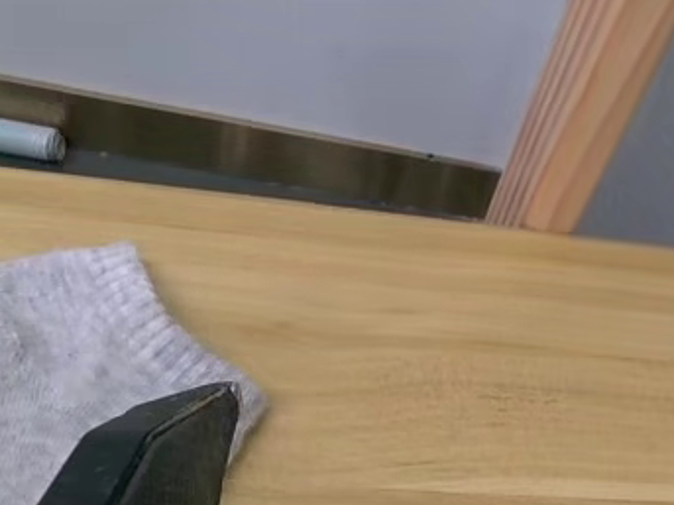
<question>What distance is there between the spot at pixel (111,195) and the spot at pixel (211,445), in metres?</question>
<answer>Around 0.174 metres</answer>
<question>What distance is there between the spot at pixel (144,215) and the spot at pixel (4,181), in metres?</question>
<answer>Around 0.043 metres</answer>
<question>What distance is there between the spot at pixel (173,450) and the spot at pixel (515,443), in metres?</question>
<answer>Around 0.133 metres</answer>
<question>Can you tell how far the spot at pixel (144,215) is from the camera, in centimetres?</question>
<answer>Around 25.2 centimetres</answer>
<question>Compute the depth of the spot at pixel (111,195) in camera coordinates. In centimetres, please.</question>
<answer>Around 25.7 centimetres</answer>
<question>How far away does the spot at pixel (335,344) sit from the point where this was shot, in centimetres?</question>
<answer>Around 22.2 centimetres</answer>
